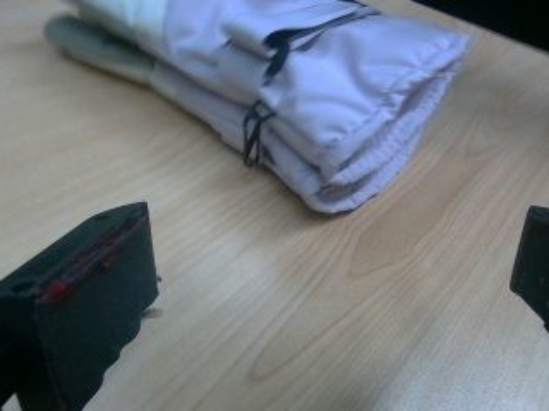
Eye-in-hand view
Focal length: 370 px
how far away is the point at (400, 28) from the camera in this shot
Report lengths in centimeters. Tell me briefly. Answer: It's 16.9 cm away.
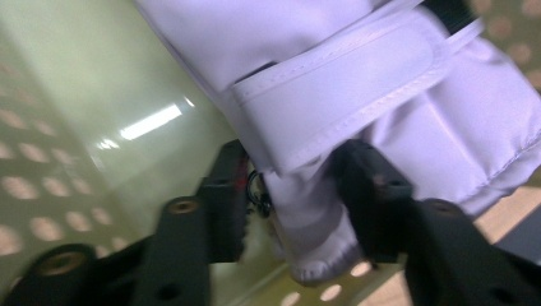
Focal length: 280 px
how far away is the point at (7, 219) from the camera in this shot
Report lengths in centimeters. Tell me briefly. Answer: It's 7.6 cm away.
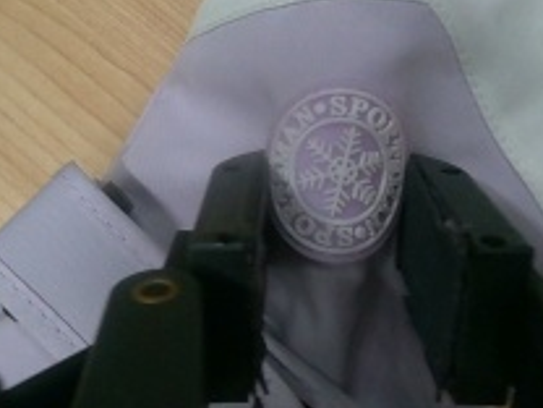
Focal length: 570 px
how far away is the point at (515, 367) from the camera in this shot
Report lengths in centimeters. Tell me briefly. Answer: It's 7.6 cm away.
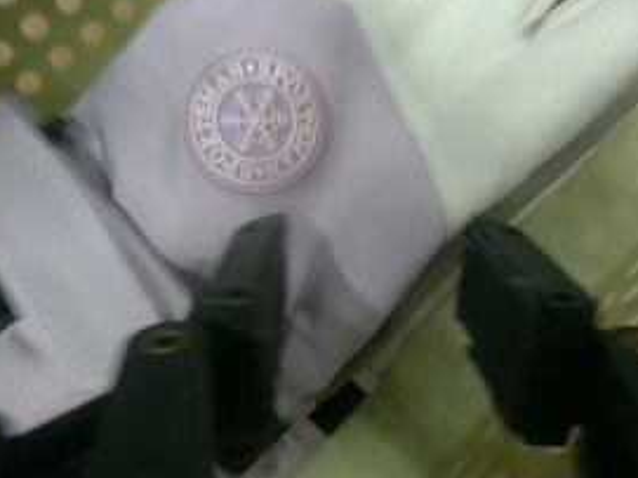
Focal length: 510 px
how far away is the point at (175, 116) from the camera in this shot
Report lengths in centimeters. Tell me briefly. Answer: It's 9.4 cm away.
